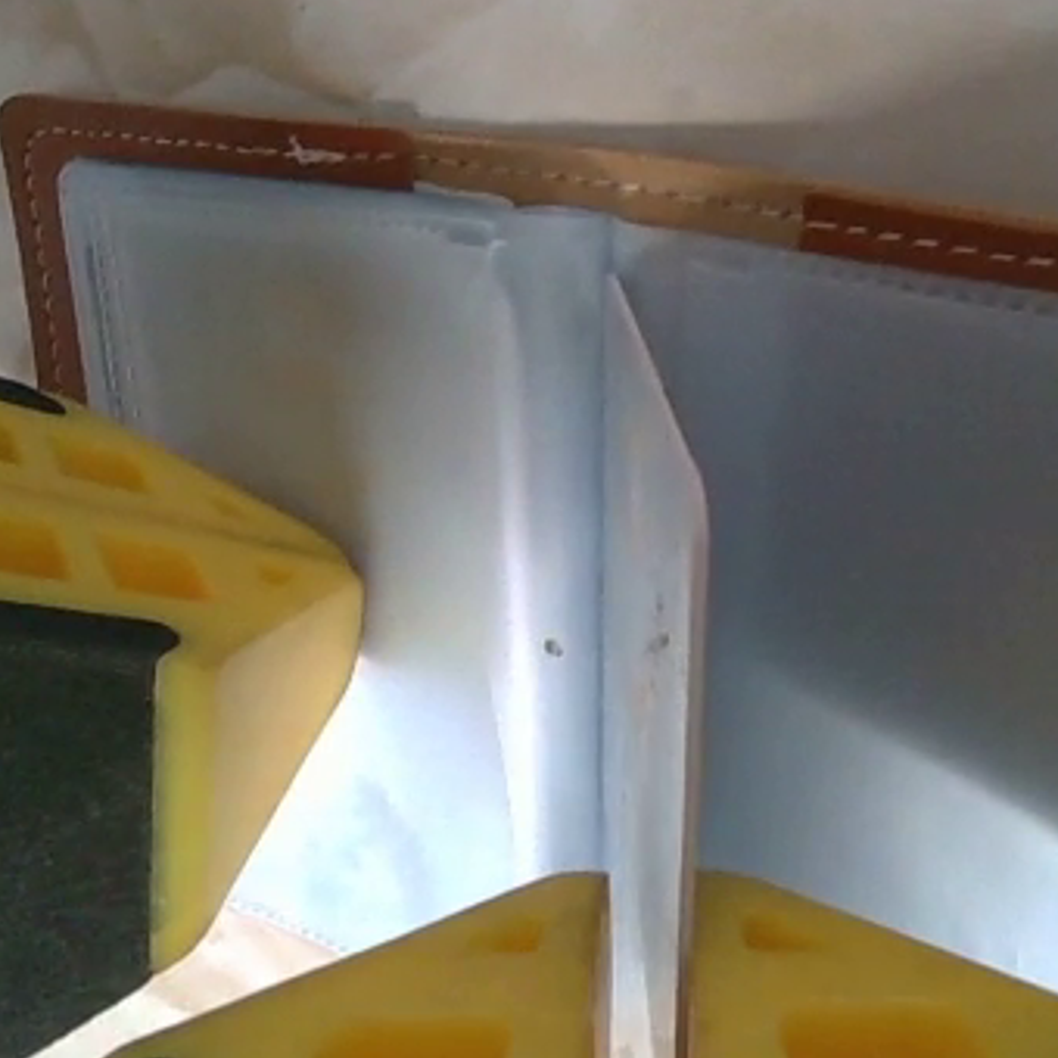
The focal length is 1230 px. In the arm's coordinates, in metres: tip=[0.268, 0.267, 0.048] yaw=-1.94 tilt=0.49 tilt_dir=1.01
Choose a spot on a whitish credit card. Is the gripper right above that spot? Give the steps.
Whitish credit card: at (648, 580)
Where the gripper would land: (795, 725)
Error right in the picture: about -0.009 m
Error up in the picture: about 0.019 m
Picture right, in the arm's axes = (cos(yaw), sin(yaw)) = (cos(-1.94), sin(-1.94)) = (-0.361, -0.933)
Picture up, in the arm's axes = (-sin(yaw), cos(yaw)) = (0.933, -0.361)
Move = error right * picture right + error up * picture up = -0.009 * (-0.361, -0.933) + 0.019 * (0.933, -0.361) = (0.021, 0.002) m
New position = tip + move = (0.268, 0.267) + (0.021, 0.002) = (0.289, 0.269) m
Distance to move = sqrt(0.021^2 + 0.002^2) = 0.021 m
Lined up (within 0.02 m)? 0.021 >= 0.02, so no
